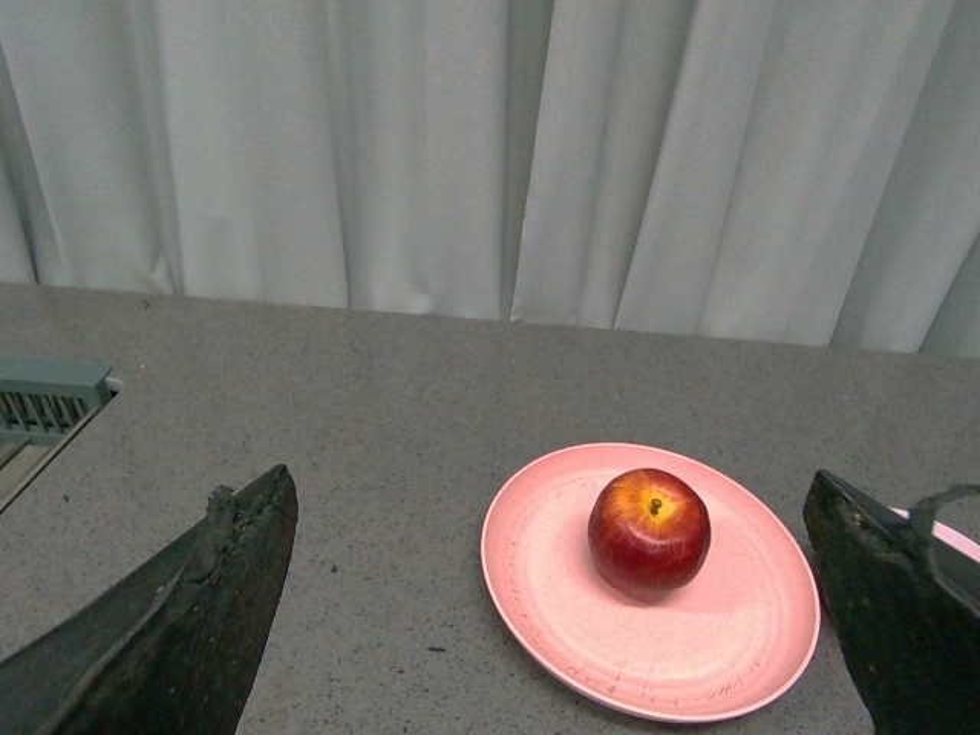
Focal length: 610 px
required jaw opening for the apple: 0.075 m.
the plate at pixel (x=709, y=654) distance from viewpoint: 0.382 m.
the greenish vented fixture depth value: 0.609 m.
